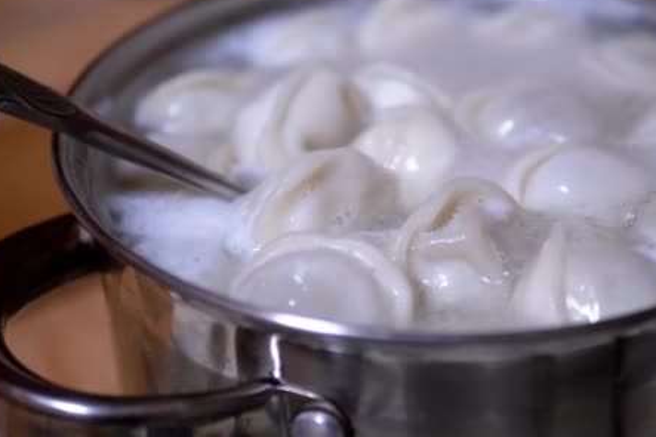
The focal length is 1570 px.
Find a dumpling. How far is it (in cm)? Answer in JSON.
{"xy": [328, 282], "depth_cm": 34.4}
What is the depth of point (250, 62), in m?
0.47
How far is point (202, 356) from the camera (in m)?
0.34
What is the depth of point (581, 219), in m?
0.38
